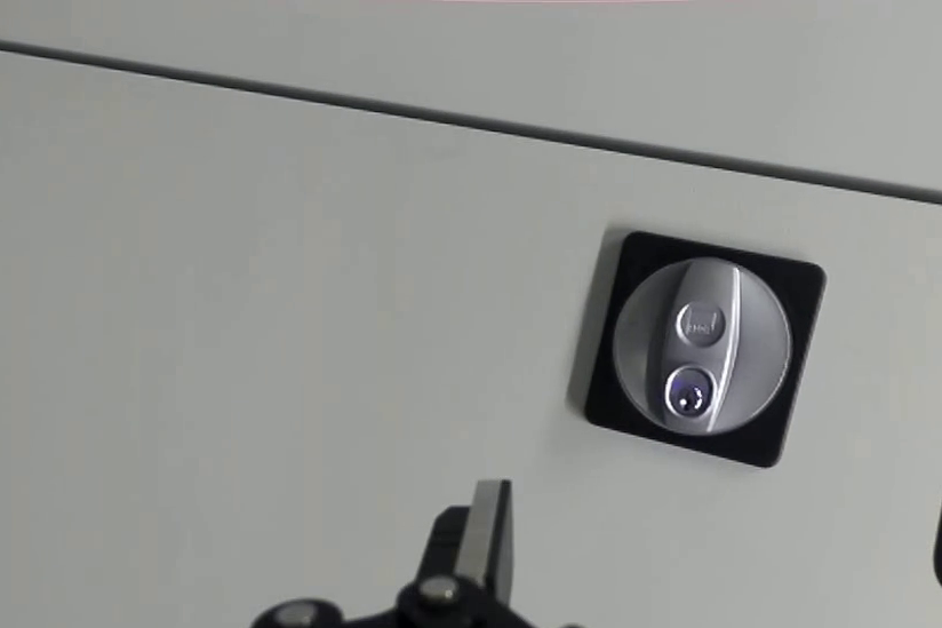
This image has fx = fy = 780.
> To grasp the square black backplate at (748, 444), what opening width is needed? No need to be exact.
9 centimeters or so.
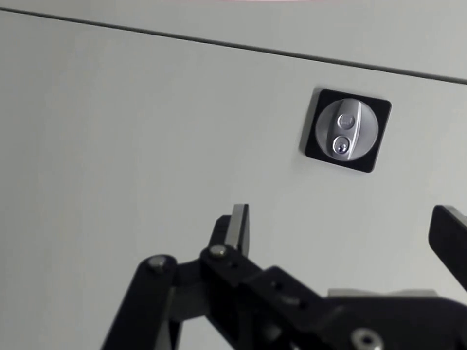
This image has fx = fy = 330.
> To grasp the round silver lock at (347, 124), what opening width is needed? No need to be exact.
7 centimeters or so.
